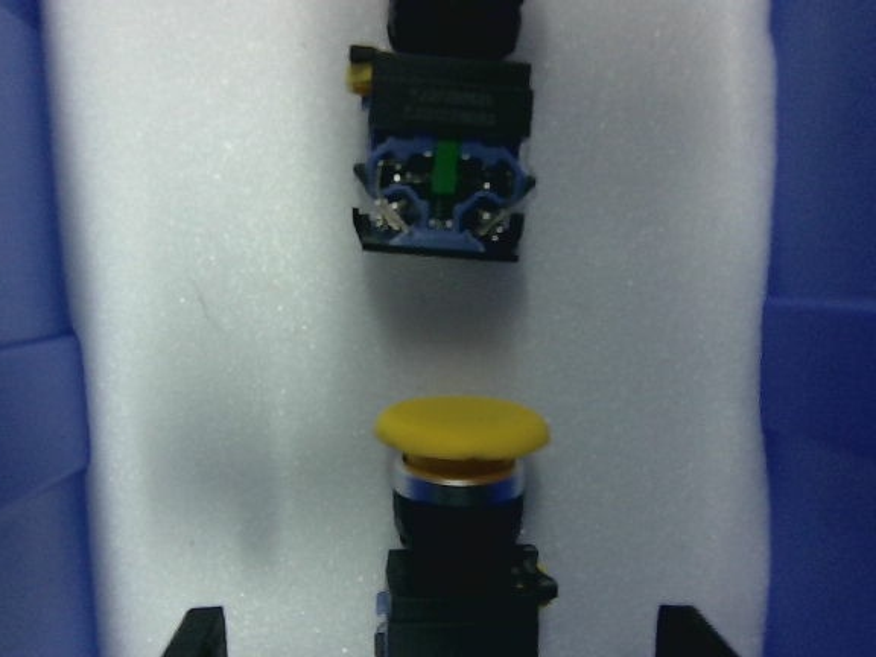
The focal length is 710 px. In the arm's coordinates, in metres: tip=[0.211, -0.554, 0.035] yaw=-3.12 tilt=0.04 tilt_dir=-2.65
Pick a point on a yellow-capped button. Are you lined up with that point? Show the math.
Yellow-capped button: pixel (458, 533)
Spot straight below the gripper: (448, 620)
Offset right in the picture: about 0.002 m
Offset up in the picture: about 0.023 m
Picture right, in the arm's axes = (cos(yaw), sin(yaw)) = (cos(-3.12), sin(-3.12)) = (-1.000, -0.022)
Picture up, in the arm's axes = (-sin(yaw), cos(yaw)) = (0.022, -1.000)
Move = offset right * picture right + offset up * picture up = 0.002 * (-1.000, -0.022) + 0.023 * (0.022, -1.000) = (-0.001, -0.023) m
Goal = tip + move = (0.211, -0.554) + (-0.001, -0.023) = (0.210, -0.577) m
Distance to move = sqrt((-0.001)^2 + (-0.023)^2) = 0.023 m
Lined up (within 0.02 m)? 0.023 >= 0.02, so no
